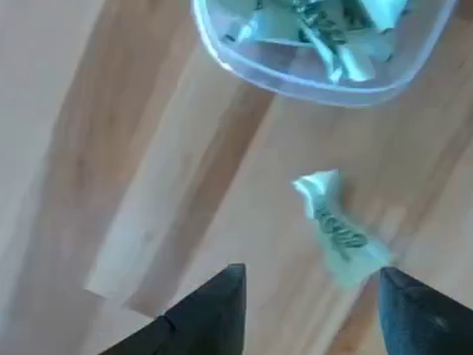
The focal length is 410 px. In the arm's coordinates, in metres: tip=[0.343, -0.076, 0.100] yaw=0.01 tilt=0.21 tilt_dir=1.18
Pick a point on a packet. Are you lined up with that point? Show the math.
Packet: pixel (357, 256)
Going straight down, the gripper lands at: (284, 225)
Offset right in the image ≈ 0.039 m
Offset up in the image ≈ -0.017 m
Image right, in the arm's axes = (cos(yaw), sin(yaw)) = (cos(0.01), sin(0.01)) = (1.000, 0.010)
Image up, in the arm's axes = (-sin(yaw), cos(yaw)) = (-0.010, 1.000)
Move = offset right * image right + offset up * image up = 0.039 * (1.000, 0.010) + (-0.017) * (-0.010, 1.000) = (0.039, -0.017) m
Target = tip + move = (0.343, -0.076) + (0.039, -0.017) = (0.382, -0.093) m
Distance to move = sqrt(0.039^2 + (-0.017)^2) = 0.043 m
Lined up (within 0.02 m)? 0.043 >= 0.02, so no
